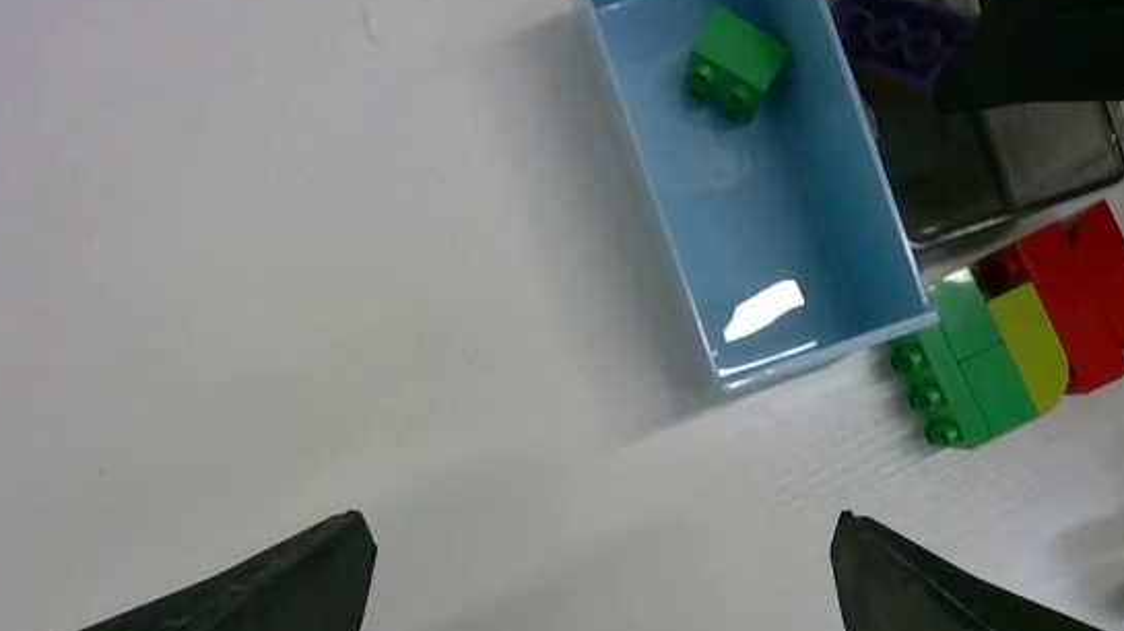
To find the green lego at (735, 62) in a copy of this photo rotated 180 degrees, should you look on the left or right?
left
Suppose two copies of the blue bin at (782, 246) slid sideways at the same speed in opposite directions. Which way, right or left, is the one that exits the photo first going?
right
